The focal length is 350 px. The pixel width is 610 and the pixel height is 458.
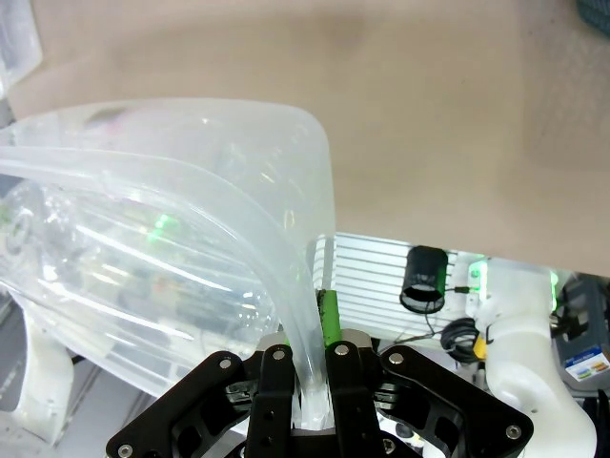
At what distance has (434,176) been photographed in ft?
1.157

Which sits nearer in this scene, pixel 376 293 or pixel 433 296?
pixel 433 296

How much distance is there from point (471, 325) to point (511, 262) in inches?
9.49

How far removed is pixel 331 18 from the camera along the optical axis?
0.272 metres

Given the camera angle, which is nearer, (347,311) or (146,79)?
(146,79)

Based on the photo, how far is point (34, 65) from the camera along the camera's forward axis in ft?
1.336

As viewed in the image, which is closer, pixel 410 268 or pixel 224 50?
pixel 224 50

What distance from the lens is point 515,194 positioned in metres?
0.328

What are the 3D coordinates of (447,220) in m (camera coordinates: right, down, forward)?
(0.168, -0.019, 0.386)

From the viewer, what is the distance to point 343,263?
72.1 cm

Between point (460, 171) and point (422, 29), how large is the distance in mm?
153

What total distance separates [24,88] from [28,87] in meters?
0.017

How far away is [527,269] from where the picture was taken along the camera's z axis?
493 millimetres

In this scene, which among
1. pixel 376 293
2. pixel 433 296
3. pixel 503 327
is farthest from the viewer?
pixel 376 293

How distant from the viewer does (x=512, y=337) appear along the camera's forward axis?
0.423 m

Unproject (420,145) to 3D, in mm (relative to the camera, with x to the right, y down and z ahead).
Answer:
(119, -94, 334)

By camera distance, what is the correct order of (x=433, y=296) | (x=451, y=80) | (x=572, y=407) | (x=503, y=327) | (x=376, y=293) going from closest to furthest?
(x=451, y=80)
(x=572, y=407)
(x=503, y=327)
(x=433, y=296)
(x=376, y=293)

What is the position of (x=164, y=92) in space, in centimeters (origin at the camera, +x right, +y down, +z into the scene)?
(-17.7, -18.2, 38.5)

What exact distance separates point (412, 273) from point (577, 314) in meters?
1.316

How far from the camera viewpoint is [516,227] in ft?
1.165

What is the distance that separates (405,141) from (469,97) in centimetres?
8.2

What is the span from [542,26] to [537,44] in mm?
19

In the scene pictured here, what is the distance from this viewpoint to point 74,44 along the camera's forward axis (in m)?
0.363
